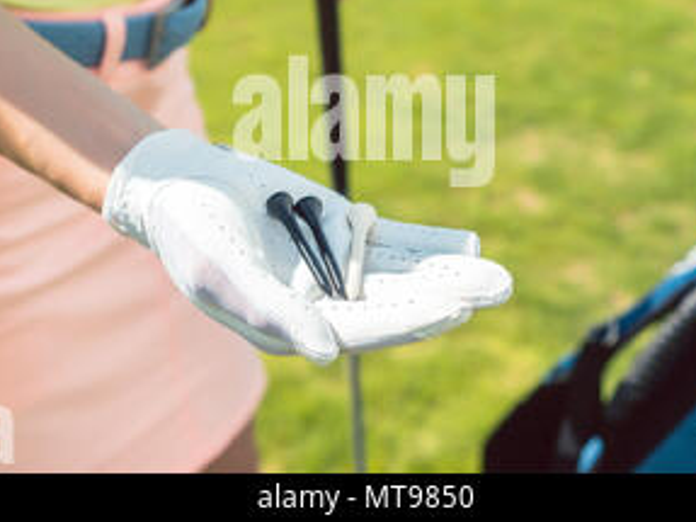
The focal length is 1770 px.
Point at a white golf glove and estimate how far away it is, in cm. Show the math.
Location: (272, 268)
Edge pixels: (112, 190), (500, 302)
Size in the image = √((500 - 112)² + (302 - 190)²) = 404 px
Actual size ≈ 20.5 cm
Depth = focal length × actual size / size in the image = 1770 × 20.5 / 404 = 89.8 cm
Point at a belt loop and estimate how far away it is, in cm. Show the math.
Location: (112, 42)
Edge pixels: (107, 78), (117, 10)
Size in the image = √((117 - 107)² + (78 - 10)²) = 69 px
Actual size ≈ 4.2 cm
Depth = focal length × actual size / size in the image = 1770 × 4.2 / 69 = 107.7 cm
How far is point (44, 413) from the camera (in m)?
1.116
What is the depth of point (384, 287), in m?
0.916
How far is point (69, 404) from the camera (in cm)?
112.3
